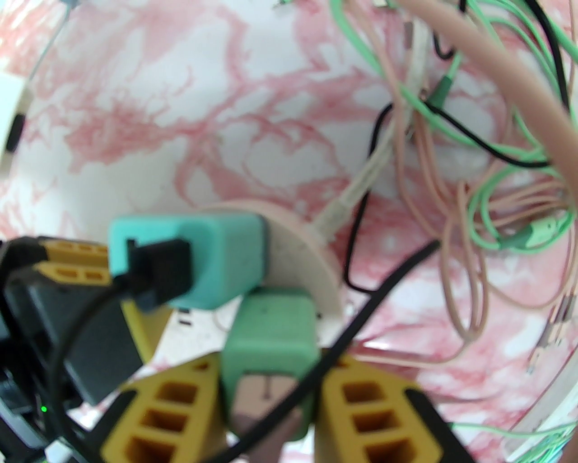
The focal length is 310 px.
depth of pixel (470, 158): 11.8 centimeters
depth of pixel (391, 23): 11.7 centimeters
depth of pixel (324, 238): 13.1 centimeters
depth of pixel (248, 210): 11.2 centimeters
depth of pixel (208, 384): 6.7 centimeters
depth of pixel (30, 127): 19.0 centimeters
